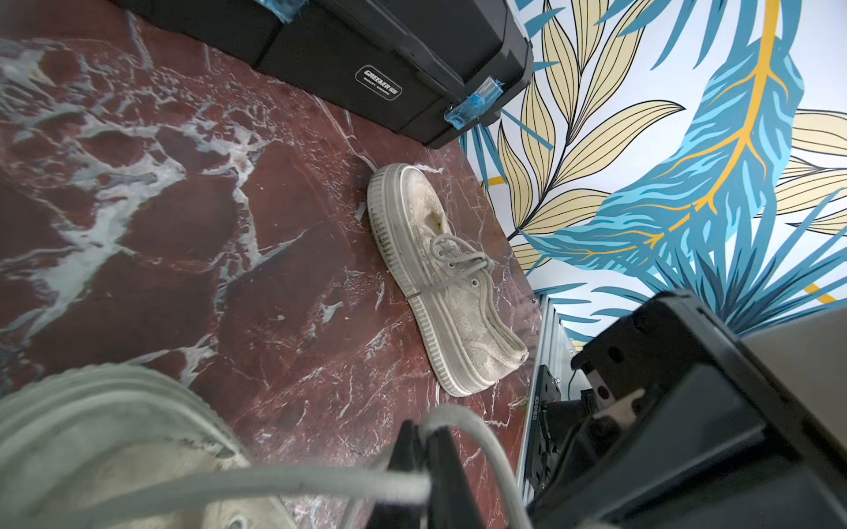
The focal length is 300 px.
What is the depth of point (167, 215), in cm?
17.9
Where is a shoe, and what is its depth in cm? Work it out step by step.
Location: (439, 270)
Opposite edges: (395, 164), (493, 383)
Span in pixels = sqrt((493 - 395)^2 + (383 - 164)^2) = 240 px
True span: about 23.5 cm
Distance = focal length * true span / span in pixels = 300 * 23.5 / 240 = 29.4 cm
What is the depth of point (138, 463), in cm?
10.7
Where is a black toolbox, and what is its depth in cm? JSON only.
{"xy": [395, 59], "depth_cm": 28.5}
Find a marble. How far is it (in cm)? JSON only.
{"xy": [189, 256], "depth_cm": 18.1}
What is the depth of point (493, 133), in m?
0.626
